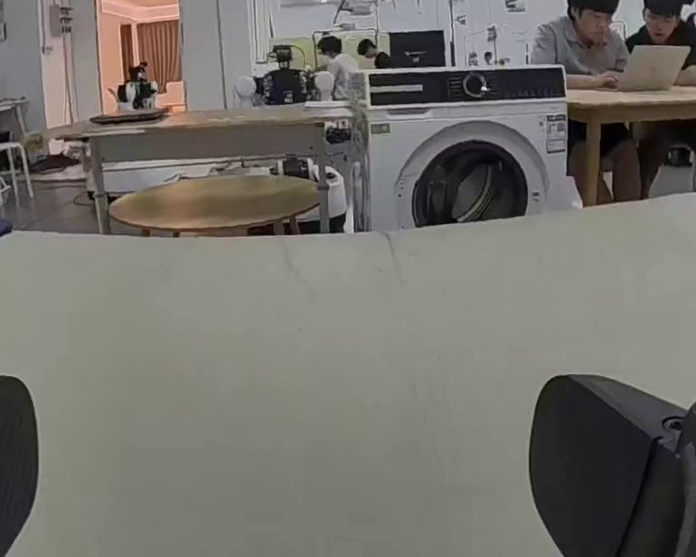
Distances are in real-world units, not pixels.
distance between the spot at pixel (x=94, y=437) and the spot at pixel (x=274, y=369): 0.6 ft.
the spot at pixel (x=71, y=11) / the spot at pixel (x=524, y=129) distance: 19.7 ft.
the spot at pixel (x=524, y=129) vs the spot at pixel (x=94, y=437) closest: The spot at pixel (x=94, y=437).
